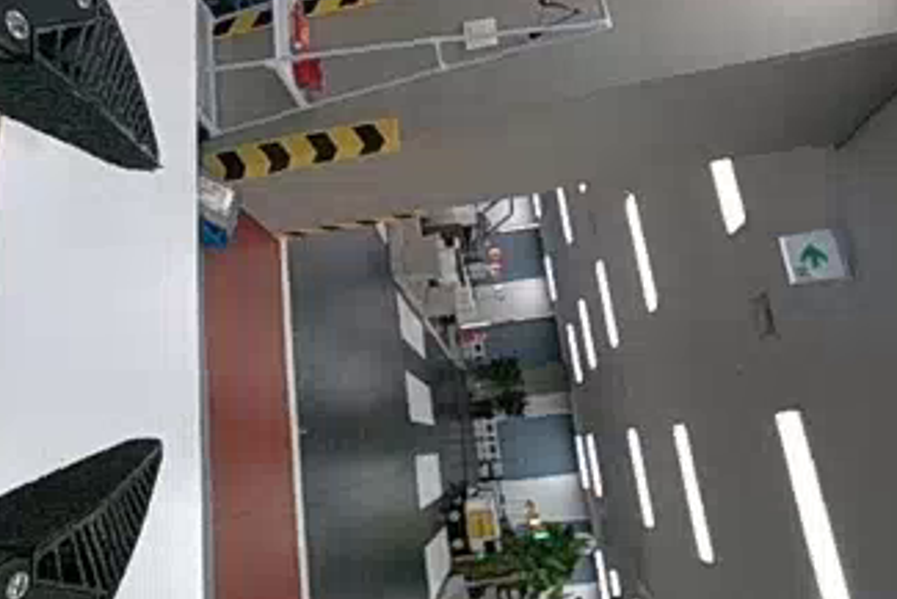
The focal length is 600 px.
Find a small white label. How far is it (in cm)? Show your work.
Location: (812, 258)
Endpoints: (809, 231), (818, 280)
Size in the image = √((818 − 809)² + (280 − 231)²) = 50 px
Actual size ≈ 23.3 cm
Depth = focal length × actual size ÷ size in the image = 600 × 23.3 ÷ 50 = 279.6 cm
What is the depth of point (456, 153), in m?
2.461
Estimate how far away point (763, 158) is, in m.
3.465
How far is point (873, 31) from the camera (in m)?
1.987
